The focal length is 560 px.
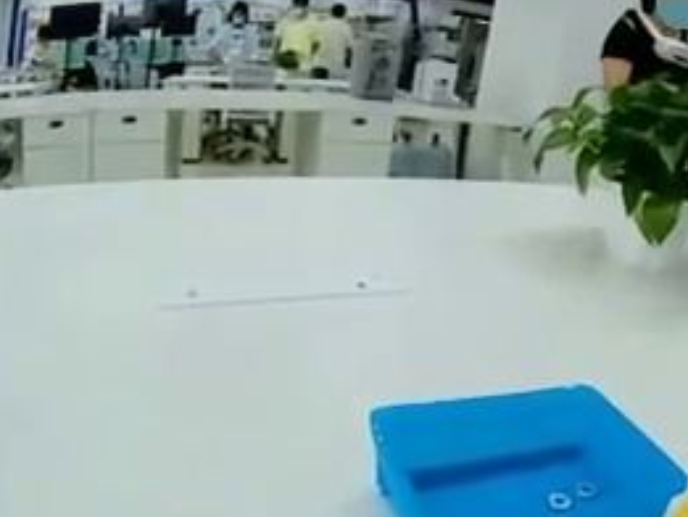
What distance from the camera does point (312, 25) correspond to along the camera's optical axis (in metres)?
4.774

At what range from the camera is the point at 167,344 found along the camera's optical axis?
51.2 centimetres

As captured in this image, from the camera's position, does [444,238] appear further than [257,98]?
No

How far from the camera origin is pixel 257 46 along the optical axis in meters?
5.037

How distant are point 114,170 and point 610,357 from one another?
2.411m

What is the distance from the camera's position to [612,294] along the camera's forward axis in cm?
66.9

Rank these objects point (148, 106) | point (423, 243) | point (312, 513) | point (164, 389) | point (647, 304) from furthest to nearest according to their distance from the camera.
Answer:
point (148, 106) → point (423, 243) → point (647, 304) → point (164, 389) → point (312, 513)

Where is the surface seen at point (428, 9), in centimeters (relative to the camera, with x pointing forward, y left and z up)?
(516.1, -69.0, 248.1)

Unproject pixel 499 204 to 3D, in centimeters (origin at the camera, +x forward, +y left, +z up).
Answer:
(108.3, -31.0, 10.9)

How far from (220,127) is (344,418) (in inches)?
178.66

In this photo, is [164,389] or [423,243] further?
[423,243]

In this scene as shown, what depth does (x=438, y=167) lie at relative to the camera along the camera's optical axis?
12.367 feet

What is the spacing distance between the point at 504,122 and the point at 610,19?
0.855 metres

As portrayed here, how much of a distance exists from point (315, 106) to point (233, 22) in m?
2.916

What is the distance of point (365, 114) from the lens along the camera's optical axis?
270.5 centimetres

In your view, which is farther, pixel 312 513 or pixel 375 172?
pixel 375 172

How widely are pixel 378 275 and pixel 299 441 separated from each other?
332mm

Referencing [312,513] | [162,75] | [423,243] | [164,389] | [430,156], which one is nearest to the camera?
[312,513]

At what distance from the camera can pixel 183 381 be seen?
1.495 feet

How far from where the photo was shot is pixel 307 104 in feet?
8.806

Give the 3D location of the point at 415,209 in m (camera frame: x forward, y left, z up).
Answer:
(0.991, -0.127, 0.086)

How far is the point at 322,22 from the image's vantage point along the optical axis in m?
4.806

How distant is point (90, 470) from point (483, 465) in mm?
280
